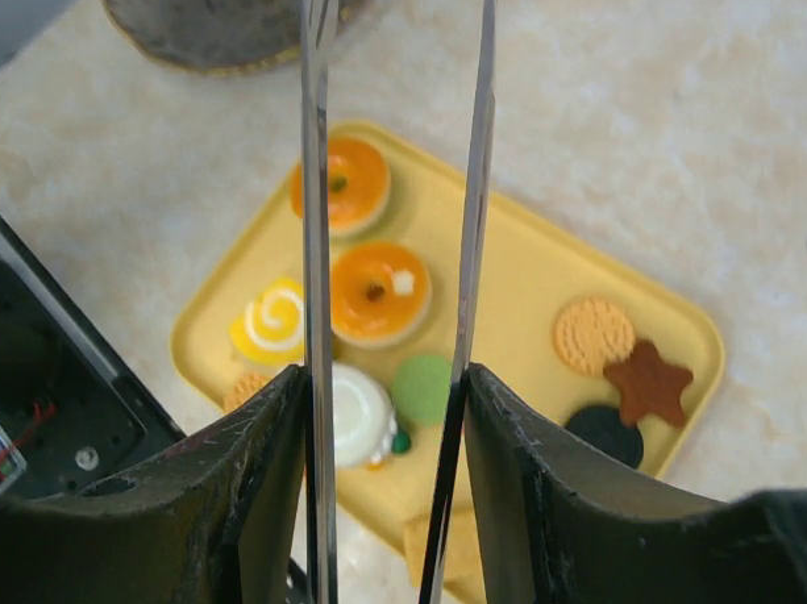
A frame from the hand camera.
Sideways move to line up with the orange tart at (379, 275), please. Round it. Don't use digits.
Answer: one centimetre to the left
does the green disc at (419, 387) fall within 10 centimetres of gripper tips
(yes/no)
Answer: no
